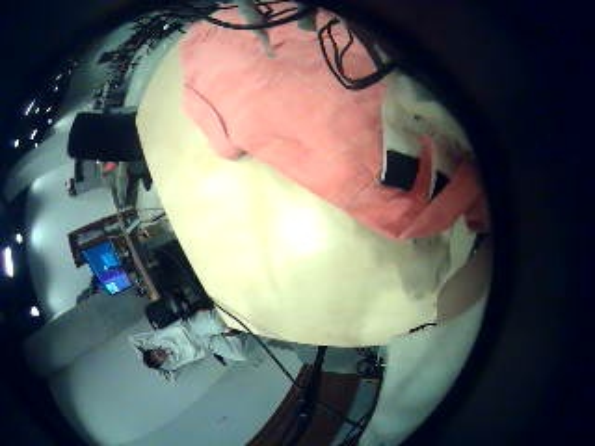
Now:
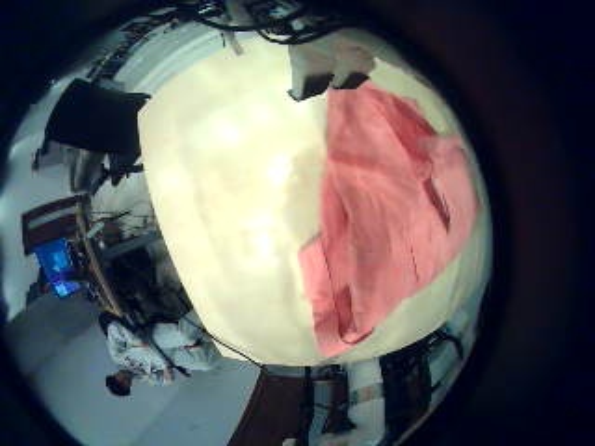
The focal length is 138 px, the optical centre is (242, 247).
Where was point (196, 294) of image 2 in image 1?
[187, 248]
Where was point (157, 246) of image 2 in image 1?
hidden
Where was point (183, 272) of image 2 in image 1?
[176, 227]
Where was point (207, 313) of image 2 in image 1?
[199, 268]
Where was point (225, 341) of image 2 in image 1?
[222, 304]
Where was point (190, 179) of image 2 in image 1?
[164, 144]
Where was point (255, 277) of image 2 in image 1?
[214, 203]
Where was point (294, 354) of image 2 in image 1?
[293, 321]
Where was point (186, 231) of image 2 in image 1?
[169, 186]
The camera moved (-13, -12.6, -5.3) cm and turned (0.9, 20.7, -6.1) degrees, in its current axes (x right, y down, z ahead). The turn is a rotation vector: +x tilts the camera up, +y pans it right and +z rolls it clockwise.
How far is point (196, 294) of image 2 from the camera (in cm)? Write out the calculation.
In image 1: (187, 248)
Lens distortion: small
With the camera's turn undone = (187, 248) rotated by (-0.9, -20.7, 6.1) degrees = (116, 240)
Parallax in x = 116 - 196 = -80 px
Pixels from centre = 116 - 242 = -126 px
Depth = (focal length * move right - pixels from centre * move ahead) / parallax = (138 * (-13) - (-126) * (-5.3)) / (-80) = (-1794 - 667.8) / (-80) = -2461.8 / (-80) = 30.8 cm
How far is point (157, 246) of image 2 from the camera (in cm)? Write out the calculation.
In image 1: hidden, so can't triangulate
Depth ~ 151.6 cm
